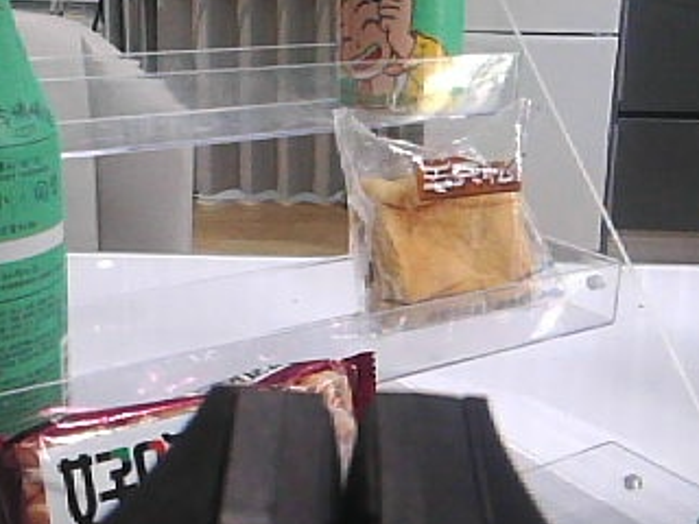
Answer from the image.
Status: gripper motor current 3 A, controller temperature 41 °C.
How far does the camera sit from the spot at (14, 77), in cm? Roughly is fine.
35 centimetres
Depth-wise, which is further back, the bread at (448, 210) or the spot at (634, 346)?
the spot at (634, 346)
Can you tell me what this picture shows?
Dark gripper fingers are in front of a clear display shelf with packaged snacks and green containers, with a white surface and grey furnishings behind.
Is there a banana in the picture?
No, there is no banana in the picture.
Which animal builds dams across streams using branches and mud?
The beaver
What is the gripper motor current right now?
It is 3 A.
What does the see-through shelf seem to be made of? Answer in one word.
Plastic
